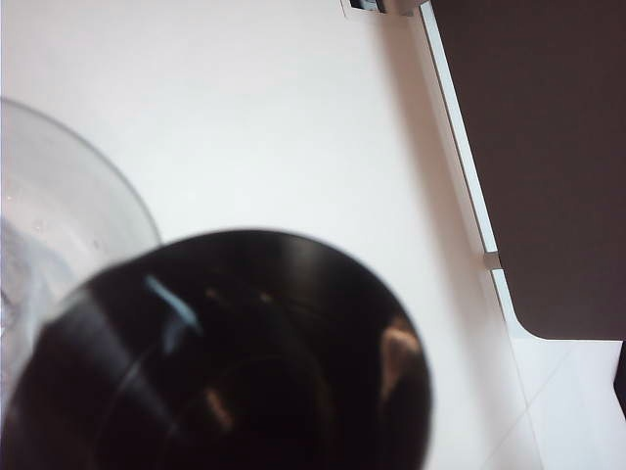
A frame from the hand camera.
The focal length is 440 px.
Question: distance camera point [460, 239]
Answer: 21.3 inches

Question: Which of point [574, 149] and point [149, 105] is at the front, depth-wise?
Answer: point [149, 105]

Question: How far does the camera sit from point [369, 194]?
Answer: 17.2 inches

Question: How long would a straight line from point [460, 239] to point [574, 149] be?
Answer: 6.0 inches

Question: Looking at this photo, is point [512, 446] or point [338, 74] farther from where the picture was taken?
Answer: point [512, 446]

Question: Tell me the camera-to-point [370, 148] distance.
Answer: 17.7 inches

